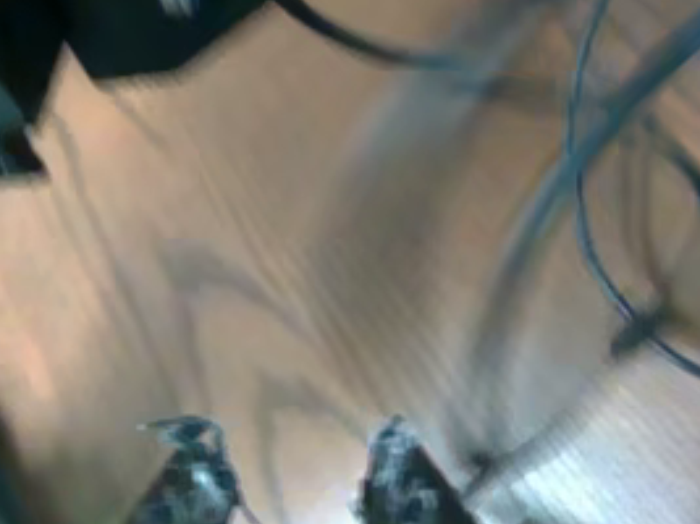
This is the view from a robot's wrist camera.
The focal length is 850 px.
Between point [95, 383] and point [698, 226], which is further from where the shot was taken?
point [95, 383]
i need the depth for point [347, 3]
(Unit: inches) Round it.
18 inches
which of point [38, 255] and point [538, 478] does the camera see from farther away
point [38, 255]
